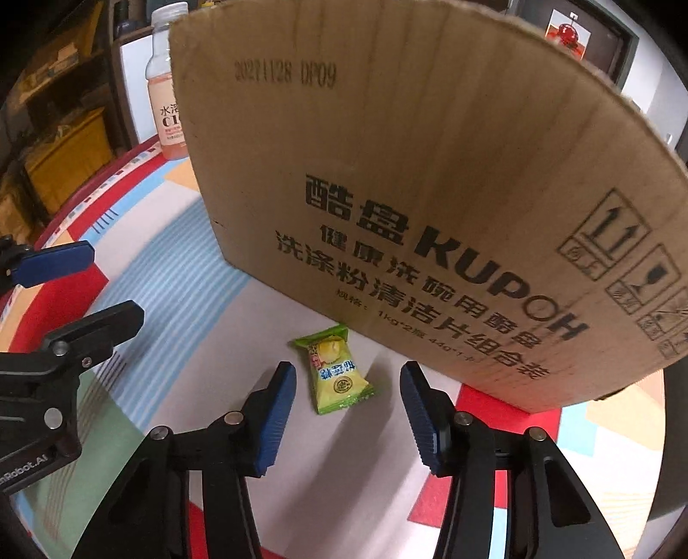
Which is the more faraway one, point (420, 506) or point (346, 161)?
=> point (420, 506)
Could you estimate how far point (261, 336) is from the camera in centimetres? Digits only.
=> 14.1
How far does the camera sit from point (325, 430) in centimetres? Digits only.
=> 11.9
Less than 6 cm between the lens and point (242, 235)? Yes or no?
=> No.
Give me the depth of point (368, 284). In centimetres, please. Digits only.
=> 10.3
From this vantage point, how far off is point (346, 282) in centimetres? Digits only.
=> 10.9
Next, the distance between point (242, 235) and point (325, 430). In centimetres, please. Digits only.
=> 10.4
